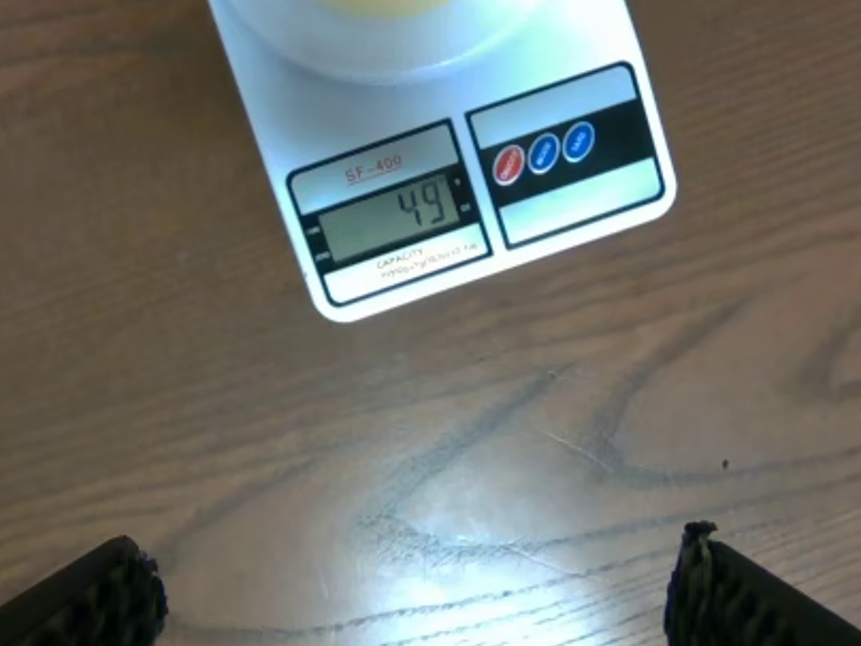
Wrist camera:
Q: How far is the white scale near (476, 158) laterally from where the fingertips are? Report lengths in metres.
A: 0.023 to the right
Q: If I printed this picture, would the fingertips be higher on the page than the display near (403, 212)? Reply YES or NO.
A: NO.
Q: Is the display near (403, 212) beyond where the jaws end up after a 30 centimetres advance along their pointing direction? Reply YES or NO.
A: NO.
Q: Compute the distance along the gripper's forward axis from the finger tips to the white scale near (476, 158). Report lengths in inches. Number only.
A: 7.9
